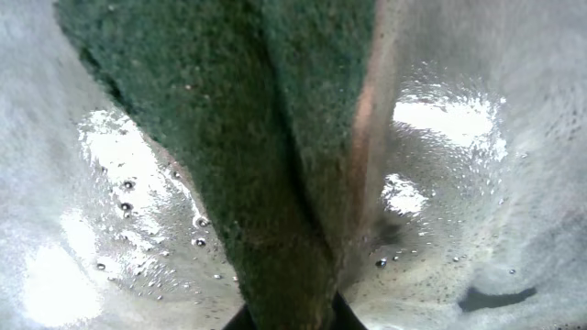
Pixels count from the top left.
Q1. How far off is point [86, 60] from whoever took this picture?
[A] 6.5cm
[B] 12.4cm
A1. [A] 6.5cm

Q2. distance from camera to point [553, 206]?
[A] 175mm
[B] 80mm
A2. [B] 80mm

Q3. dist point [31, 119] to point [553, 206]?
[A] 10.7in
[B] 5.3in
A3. [B] 5.3in

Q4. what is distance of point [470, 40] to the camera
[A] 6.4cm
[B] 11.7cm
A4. [A] 6.4cm

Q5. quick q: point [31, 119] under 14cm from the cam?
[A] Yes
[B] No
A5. [A] Yes

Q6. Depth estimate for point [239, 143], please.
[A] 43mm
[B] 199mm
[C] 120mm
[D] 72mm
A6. [D] 72mm

